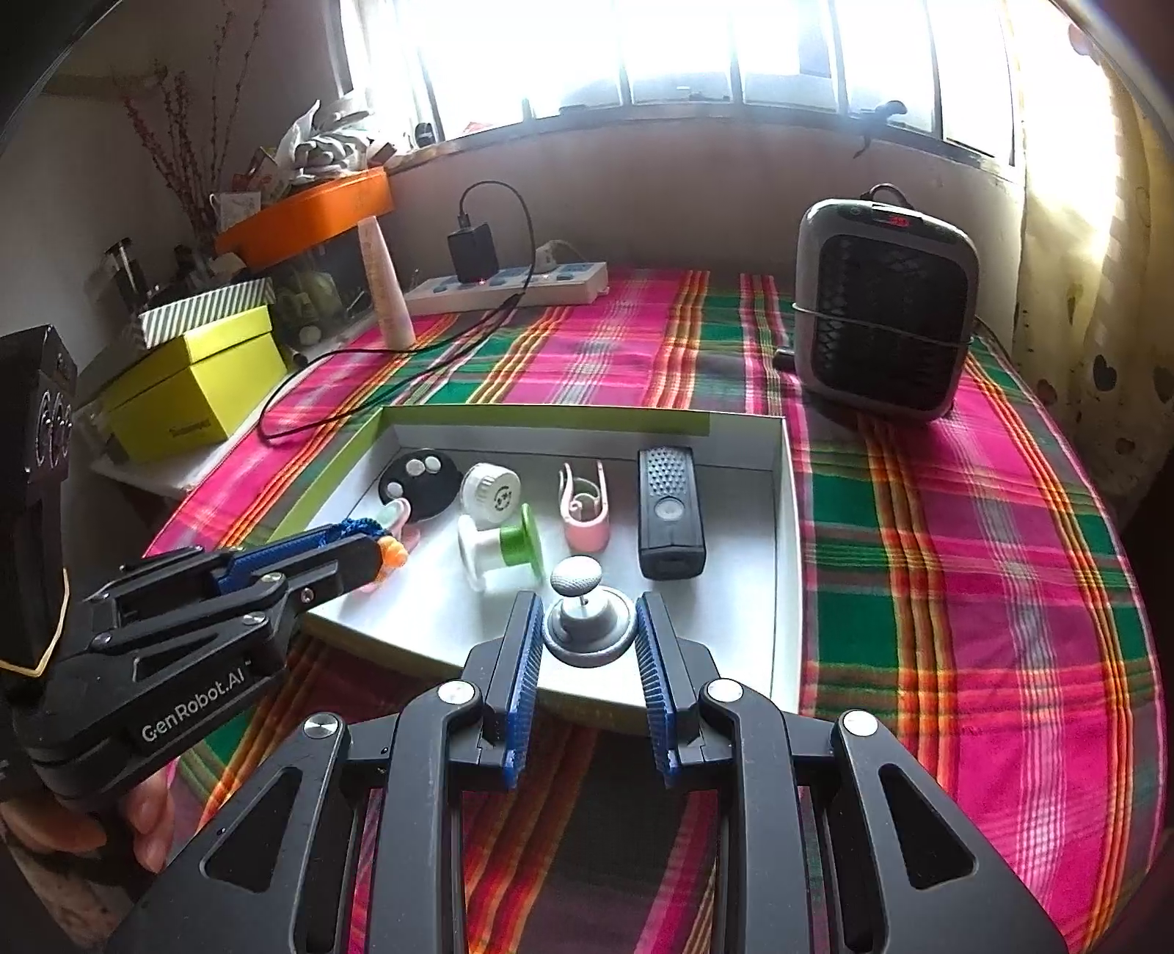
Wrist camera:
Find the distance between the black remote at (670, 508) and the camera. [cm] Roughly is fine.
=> ~19 cm
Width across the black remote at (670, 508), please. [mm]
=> ~26 mm
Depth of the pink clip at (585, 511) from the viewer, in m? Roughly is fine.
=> ~0.21 m
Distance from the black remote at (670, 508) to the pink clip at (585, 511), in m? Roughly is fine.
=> ~0.04 m
